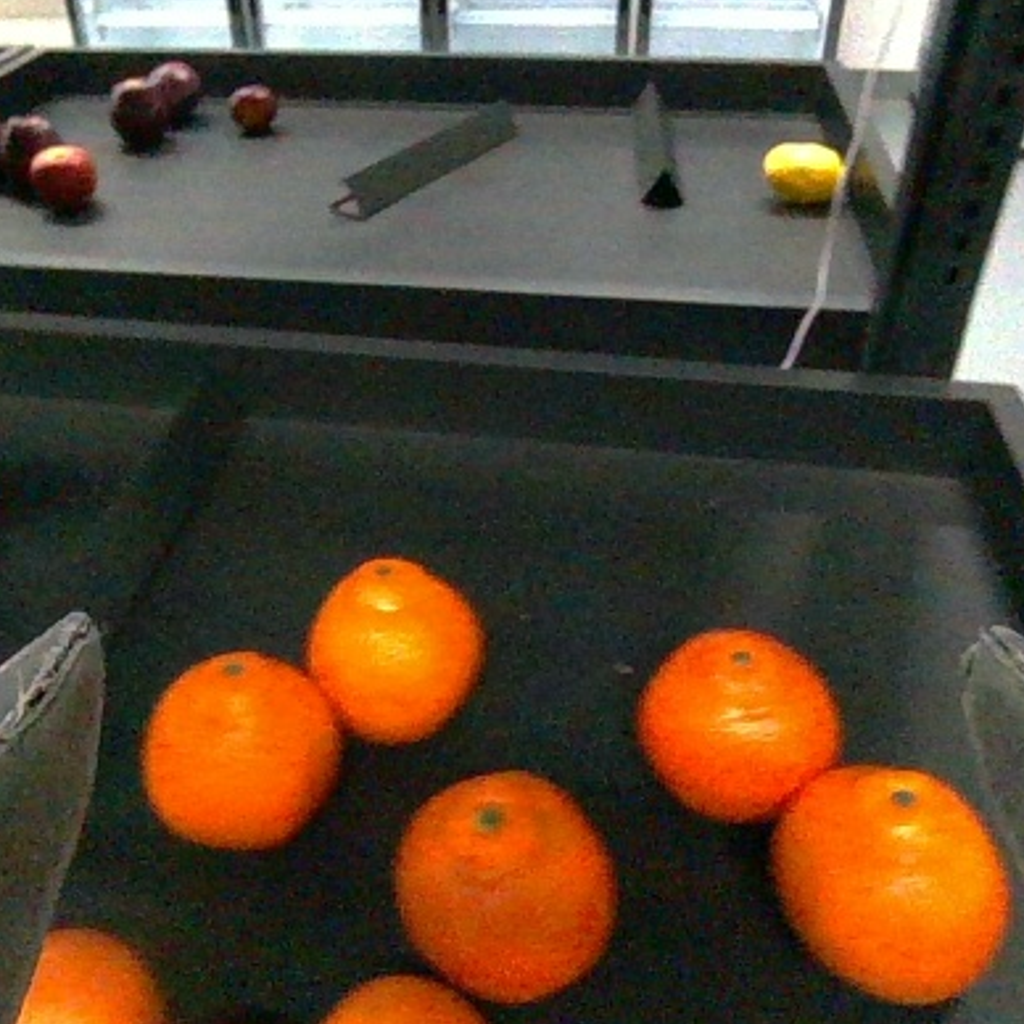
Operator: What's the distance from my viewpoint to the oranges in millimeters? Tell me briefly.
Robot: Approximately 417mm.
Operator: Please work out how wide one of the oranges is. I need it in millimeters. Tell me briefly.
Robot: That'd be about 90mm.
